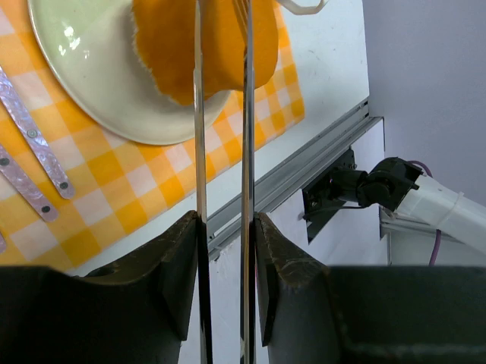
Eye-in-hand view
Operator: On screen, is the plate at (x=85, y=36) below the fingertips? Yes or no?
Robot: No.
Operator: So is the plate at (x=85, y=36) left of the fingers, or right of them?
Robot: That's left.
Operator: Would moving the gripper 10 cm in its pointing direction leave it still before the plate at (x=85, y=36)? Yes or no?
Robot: Yes.
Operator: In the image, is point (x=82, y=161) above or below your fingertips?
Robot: Point (x=82, y=161) appears above the fingertips in the image.
